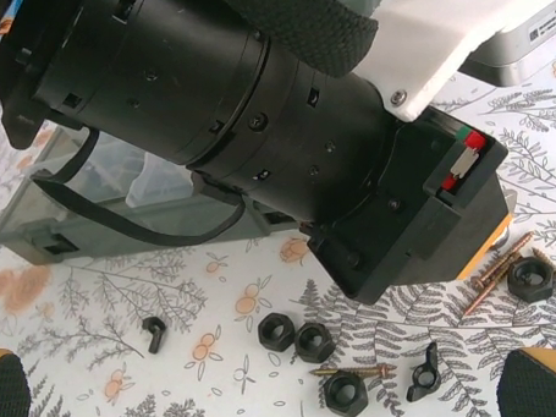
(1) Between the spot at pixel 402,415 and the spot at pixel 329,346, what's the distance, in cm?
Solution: roughly 4.5 cm
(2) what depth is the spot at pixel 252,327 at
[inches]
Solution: Estimated at 10.8 in.
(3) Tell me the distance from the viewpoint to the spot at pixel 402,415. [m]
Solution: 0.213 m or so.
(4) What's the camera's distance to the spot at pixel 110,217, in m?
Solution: 0.179 m, roughly.
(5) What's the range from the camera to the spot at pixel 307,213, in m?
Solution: It's 0.171 m away.
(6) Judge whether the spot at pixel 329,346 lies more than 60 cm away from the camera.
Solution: No.
